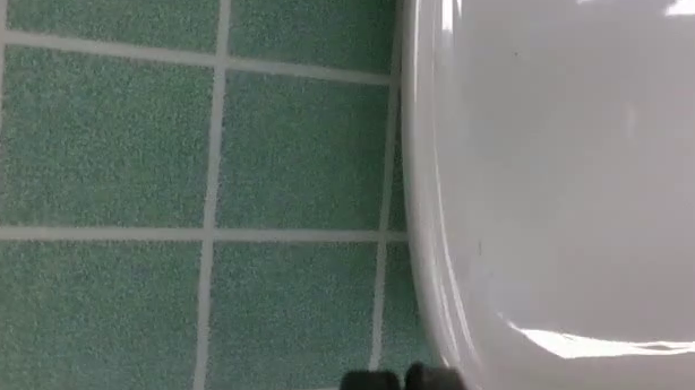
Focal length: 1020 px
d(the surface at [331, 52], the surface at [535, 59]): 60 mm
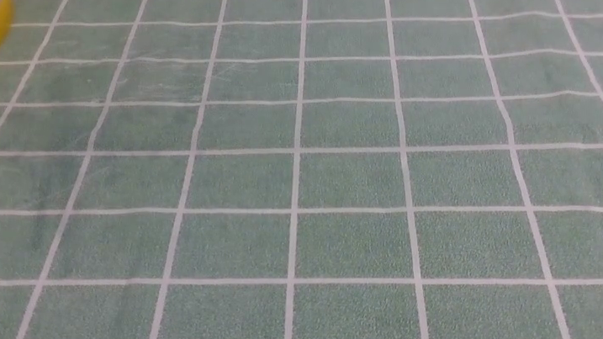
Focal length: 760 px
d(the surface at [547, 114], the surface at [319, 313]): 161 mm
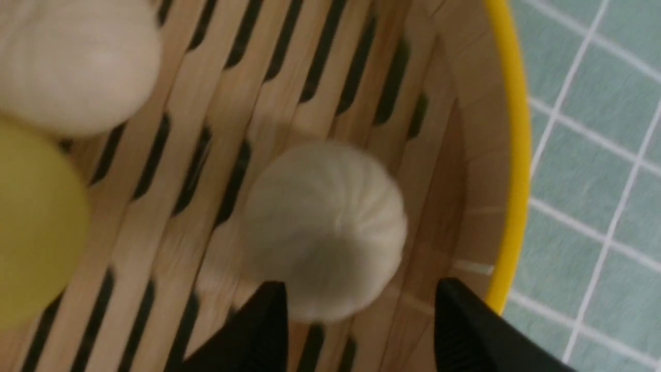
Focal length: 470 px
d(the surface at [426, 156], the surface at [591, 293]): 109 mm
